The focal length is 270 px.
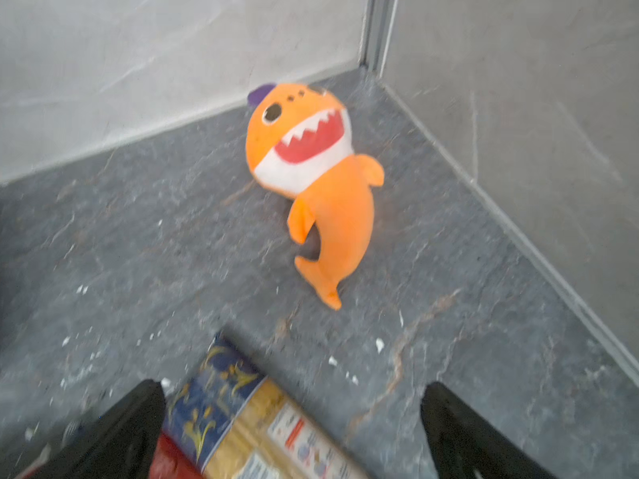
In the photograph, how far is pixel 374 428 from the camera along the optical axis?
0.768 ft

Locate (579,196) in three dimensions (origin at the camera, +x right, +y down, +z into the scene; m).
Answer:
(0.263, -0.041, 0.305)

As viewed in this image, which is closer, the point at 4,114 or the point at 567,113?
the point at 567,113

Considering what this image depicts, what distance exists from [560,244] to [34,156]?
0.715m

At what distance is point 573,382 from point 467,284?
104mm

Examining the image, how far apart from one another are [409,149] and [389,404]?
28.9 cm

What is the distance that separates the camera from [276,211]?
0.331 metres

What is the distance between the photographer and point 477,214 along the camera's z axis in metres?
0.331

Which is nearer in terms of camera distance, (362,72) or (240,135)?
(240,135)

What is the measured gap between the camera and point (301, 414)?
220mm

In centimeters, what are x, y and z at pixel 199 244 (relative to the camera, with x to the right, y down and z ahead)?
(-14.5, 0.6, 30.9)

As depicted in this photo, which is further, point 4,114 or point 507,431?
point 4,114

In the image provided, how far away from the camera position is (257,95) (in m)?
0.293

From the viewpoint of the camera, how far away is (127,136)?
0.393 metres

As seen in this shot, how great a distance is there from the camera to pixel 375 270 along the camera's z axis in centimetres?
29.8

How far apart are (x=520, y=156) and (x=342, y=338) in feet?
0.954

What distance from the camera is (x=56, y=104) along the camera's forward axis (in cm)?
33.5

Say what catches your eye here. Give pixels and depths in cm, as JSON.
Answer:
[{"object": "blue-ended pack", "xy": [224, 394], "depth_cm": 21.3}, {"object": "orange plush shark", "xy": [315, 174], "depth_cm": 26.8}]
